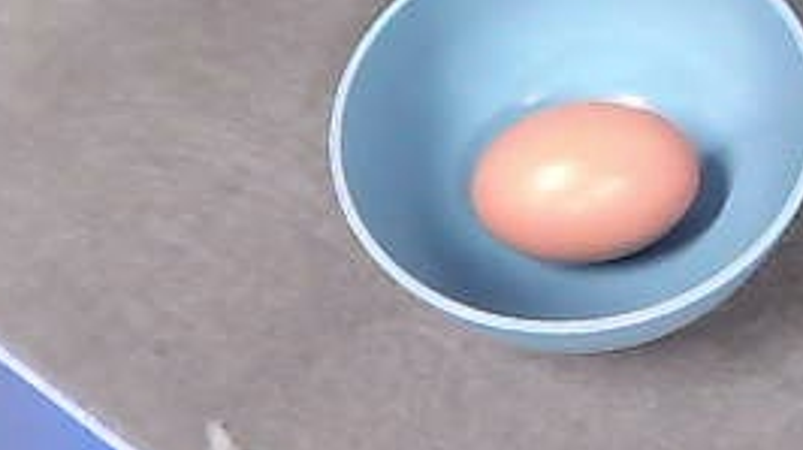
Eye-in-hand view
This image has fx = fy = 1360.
Q1. Estimate the brown egg's real width, not how big it looks in the image.
A1. Approx. 6.1 centimetres

Q2. the depth at the brown egg?
A2. Approx. 35.5 centimetres

Q3. Depth of the bowl from the viewer?
A3. Approx. 38.5 centimetres

